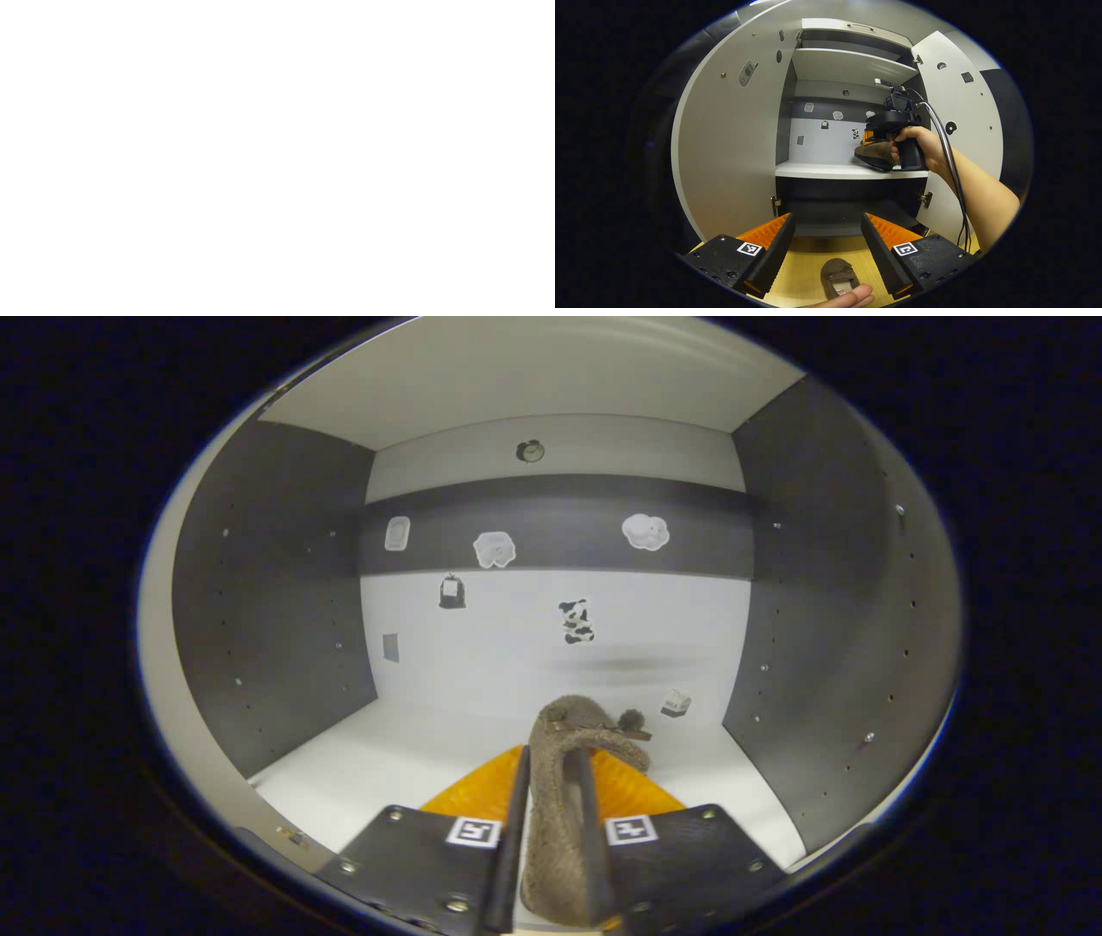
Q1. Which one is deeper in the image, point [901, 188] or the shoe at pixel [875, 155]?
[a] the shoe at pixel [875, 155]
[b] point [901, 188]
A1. [b]

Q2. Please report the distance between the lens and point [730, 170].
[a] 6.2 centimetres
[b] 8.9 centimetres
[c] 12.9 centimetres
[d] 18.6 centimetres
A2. [c]

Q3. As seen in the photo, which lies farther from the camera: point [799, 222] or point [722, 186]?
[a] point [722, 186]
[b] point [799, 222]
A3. [b]

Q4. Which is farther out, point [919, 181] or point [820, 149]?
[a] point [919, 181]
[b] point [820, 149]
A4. [b]

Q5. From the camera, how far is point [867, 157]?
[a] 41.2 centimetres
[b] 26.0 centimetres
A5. [a]

